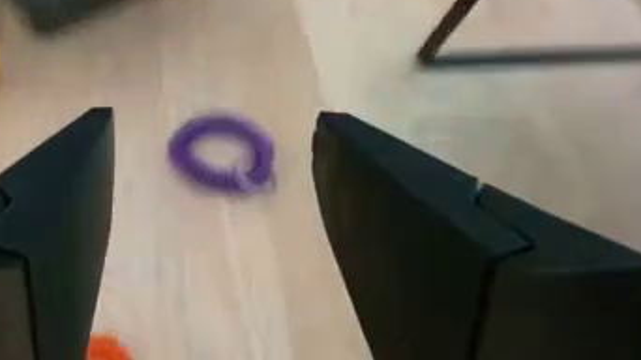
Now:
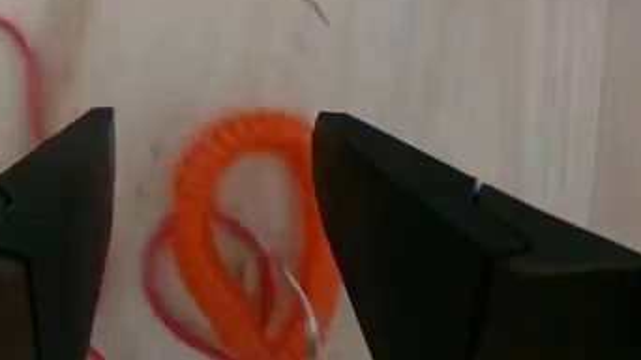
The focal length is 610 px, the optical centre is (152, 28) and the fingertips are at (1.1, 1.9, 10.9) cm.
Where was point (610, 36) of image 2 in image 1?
[269, 238]
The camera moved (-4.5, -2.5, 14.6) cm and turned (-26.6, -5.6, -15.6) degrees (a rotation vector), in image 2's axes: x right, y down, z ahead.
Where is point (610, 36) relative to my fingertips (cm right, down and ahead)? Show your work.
Same point in image 1: (269, 238)
Lens distortion: small
Corrected for the turn = (269, 238) rotated by (26.6, 5.6, 15.6) degrees = (303, -18)
Shift in x = 303 - 610 = -307 px
Pixels from centre = 303 - 152 = 151 px
Depth = (focal length × move right - pixels from centre × move ahead) / shift = (610 × (-4.5) - 151 × 14.6) / (-307) = (-2745 - 2204.6) / (-307) = -4949.6 / (-307) = 16.1 cm
Right of the camera = (x - centre x) × depth / focal length = (610 - 152) × 16.1 / 610 = 12.1 cm
Down from the camera = (y - centre y) × depth / focal length = (36 - 28) × 16.1 / 610 = 0.2 cm
From the fingertips = (right, down, depth) - fingertips = (12.1, 0.2, 16.1) - (1.1, 1.9, 10.9) = (11.0, -1.7, 5.2) cm
Between the fingers? no
